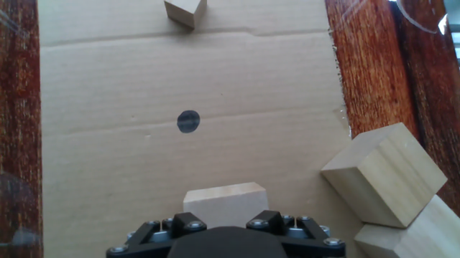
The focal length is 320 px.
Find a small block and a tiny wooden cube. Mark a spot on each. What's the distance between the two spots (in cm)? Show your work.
Small block: pixel (428, 240), depth ≈ 24.9 cm
Tiny wooden cube: pixel (384, 174), depth ≈ 25.2 cm
Offset across the image ≈ 6.0 cm
Depth offset = 25.2 − 24.9 = 0.3 cm
Straight-line distance = √(offset across the image² + depth offset²) = √(6.0² + 0.3²) = 6.0 cm
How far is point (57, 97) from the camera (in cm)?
30.4
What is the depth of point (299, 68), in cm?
32.6
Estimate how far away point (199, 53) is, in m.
0.319
